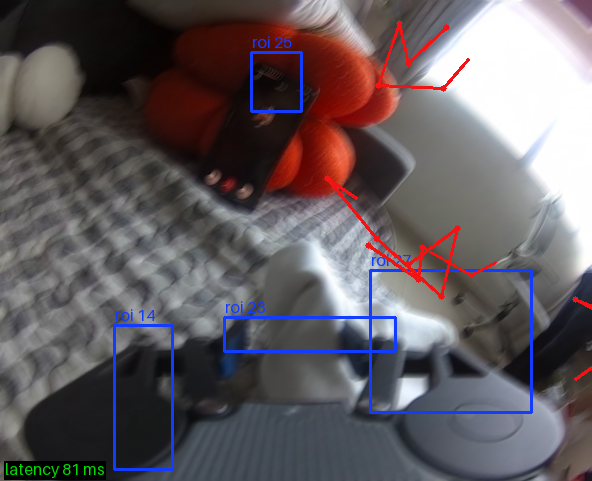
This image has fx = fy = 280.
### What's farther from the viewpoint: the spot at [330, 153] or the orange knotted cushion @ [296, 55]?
The spot at [330, 153]

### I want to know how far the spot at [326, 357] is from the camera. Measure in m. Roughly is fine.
0.14 m

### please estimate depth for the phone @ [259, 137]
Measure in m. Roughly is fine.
0.28 m

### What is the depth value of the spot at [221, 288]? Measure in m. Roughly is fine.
0.22 m

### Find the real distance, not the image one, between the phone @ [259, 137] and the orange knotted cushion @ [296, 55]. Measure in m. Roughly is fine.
0.11 m

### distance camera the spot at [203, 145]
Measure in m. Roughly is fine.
0.30 m

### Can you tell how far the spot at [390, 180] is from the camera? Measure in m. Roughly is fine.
0.54 m

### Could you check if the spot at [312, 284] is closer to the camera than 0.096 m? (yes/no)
No

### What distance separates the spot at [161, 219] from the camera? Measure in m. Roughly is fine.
0.23 m

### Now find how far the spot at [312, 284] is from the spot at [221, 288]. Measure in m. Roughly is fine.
0.09 m

